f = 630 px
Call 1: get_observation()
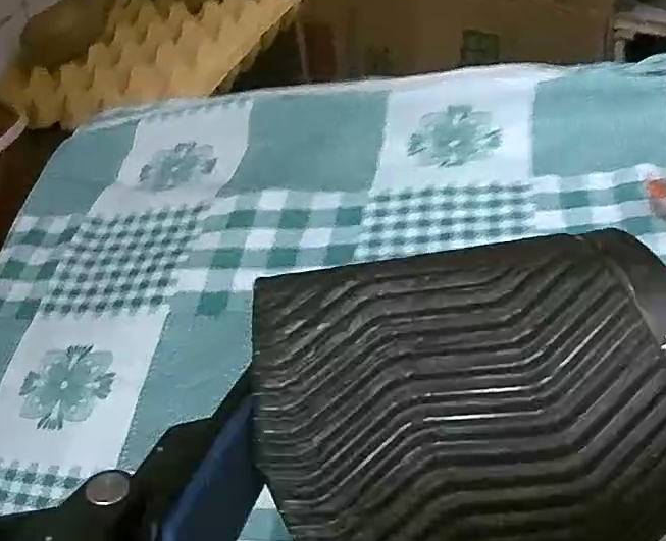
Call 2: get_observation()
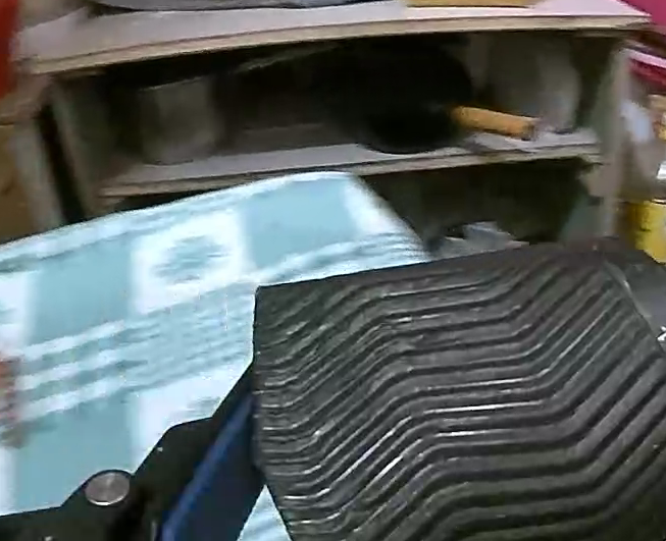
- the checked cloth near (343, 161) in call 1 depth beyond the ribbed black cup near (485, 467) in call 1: 242 mm.
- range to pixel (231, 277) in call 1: 284 mm.
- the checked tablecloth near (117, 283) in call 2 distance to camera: 414 mm.
